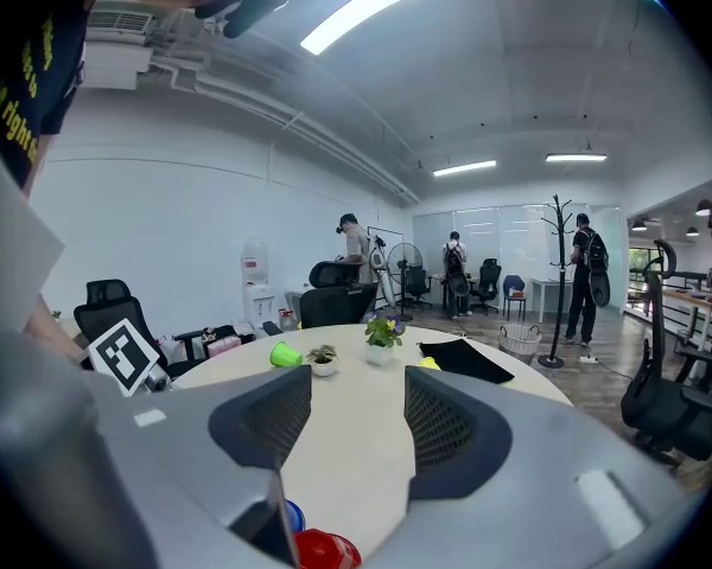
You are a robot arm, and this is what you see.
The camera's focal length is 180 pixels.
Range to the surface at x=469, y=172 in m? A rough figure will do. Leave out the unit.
3.5
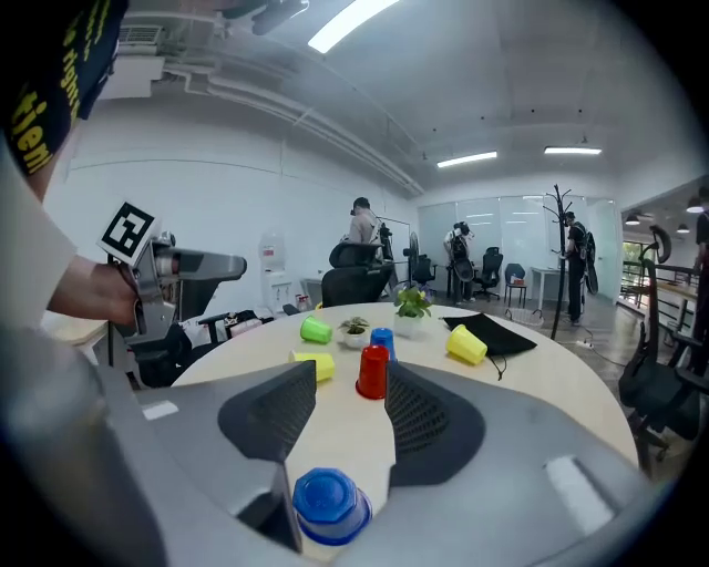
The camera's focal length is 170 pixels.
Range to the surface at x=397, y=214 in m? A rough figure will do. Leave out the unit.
4.1
